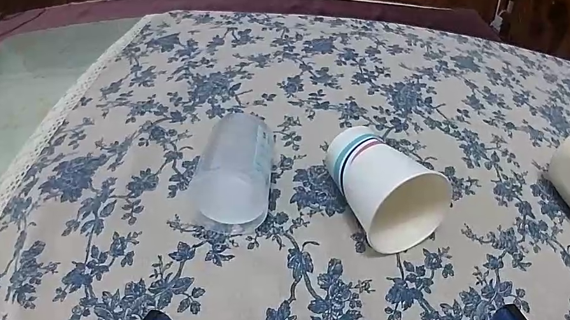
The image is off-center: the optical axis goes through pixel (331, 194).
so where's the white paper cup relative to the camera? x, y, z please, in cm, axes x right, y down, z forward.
3.6, -0.2, 24.8
